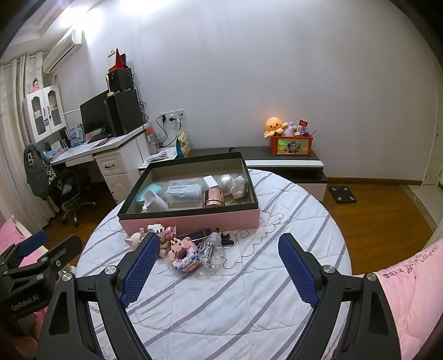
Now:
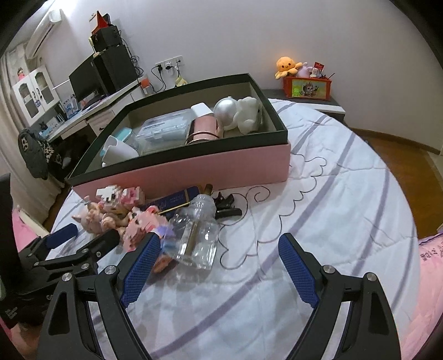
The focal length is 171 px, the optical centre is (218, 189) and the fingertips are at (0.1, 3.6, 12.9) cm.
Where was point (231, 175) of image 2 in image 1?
[228, 224]
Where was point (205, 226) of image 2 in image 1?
[216, 248]
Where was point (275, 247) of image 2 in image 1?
[250, 258]
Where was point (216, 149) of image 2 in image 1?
[222, 210]
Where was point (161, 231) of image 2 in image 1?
[195, 249]
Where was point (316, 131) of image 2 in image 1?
[281, 196]
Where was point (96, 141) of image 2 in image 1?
[133, 190]
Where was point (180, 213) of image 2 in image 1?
[205, 241]
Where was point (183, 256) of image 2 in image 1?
[205, 261]
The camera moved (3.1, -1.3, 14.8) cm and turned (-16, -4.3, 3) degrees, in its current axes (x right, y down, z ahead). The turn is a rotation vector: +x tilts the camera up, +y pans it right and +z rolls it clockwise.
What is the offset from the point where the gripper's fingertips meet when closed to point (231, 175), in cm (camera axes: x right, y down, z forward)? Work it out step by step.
In image 1: (228, 224)
Lens distortion: too large to triangulate
Depth ≈ 16.3 cm
Right of the camera = (x - centre x) × depth / focal length = (231 - 218) × 16.3 / 171 = 1.2 cm
Down from the camera = (y - centre y) × depth / focal length = (175 - 189) × 16.3 / 171 = -1.3 cm
Offset = (right, down, depth) - fingertips = (1.2, -1.3, 16.3) - (0.1, 3.6, 12.9) = (1.1, -4.9, 3.4) cm
Would closing now pinch that exact spot? no
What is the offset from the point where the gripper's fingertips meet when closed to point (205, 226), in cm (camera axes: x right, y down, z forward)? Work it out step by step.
In image 1: (216, 248)
Lens distortion: too large to triangulate
Depth ≈ 13.0 cm
Right of the camera = (x - centre x) × depth / focal length = (205 - 218) × 13.0 / 171 = -1.0 cm
Down from the camera = (y - centre y) × depth / focal length = (226 - 189) × 13.0 / 171 = 2.8 cm
Offset = (right, down, depth) - fingertips = (-1.0, 2.8, 13.0) - (0.1, 3.6, 12.9) = (-1.1, -0.8, 0.1) cm
Would closing now pinch that exact spot? yes
